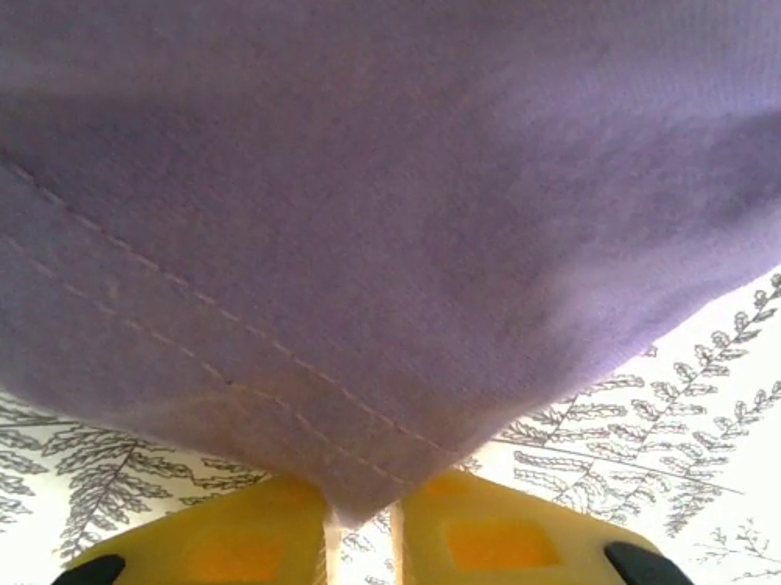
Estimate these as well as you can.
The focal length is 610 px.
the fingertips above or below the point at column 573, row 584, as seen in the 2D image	above
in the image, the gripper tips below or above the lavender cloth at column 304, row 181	below
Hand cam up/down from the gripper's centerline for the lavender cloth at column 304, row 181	up
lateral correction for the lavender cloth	0.007 meters to the left
